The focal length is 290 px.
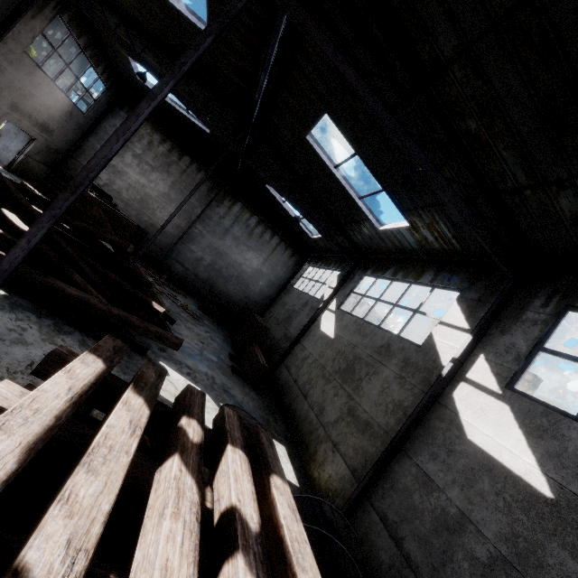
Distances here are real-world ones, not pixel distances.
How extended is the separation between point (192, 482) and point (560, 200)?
7266 millimetres

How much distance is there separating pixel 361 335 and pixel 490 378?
475 centimetres

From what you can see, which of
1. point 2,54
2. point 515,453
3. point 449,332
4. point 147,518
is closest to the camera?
point 147,518

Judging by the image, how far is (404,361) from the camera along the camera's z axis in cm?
812

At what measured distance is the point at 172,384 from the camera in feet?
24.5

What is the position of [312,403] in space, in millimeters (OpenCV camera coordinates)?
(812, 4030, 10195)

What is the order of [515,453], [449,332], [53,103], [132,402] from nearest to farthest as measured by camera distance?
[132,402] → [515,453] → [449,332] → [53,103]

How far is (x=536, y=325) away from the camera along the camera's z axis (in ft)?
19.6

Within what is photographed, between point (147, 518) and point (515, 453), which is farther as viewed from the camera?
point (515, 453)

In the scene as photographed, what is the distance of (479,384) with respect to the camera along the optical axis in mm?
6105

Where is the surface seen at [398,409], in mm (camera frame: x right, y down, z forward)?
(2753, 3025, 7250)

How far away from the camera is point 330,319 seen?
13109 millimetres

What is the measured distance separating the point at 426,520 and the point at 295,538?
456cm

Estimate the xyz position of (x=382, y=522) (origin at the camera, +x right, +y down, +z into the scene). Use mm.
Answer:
(1889, 4717, 5840)

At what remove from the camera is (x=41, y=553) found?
112 cm

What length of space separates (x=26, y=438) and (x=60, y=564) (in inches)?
25.0

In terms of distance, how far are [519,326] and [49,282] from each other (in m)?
10.2

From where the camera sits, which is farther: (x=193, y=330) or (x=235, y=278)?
(x=235, y=278)

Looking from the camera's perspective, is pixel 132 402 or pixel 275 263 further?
pixel 275 263

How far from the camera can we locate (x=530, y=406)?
16.9 ft

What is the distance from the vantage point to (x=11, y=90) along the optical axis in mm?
11867

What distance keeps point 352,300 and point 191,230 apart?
95.2 ft

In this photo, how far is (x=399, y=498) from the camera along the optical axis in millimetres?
5883
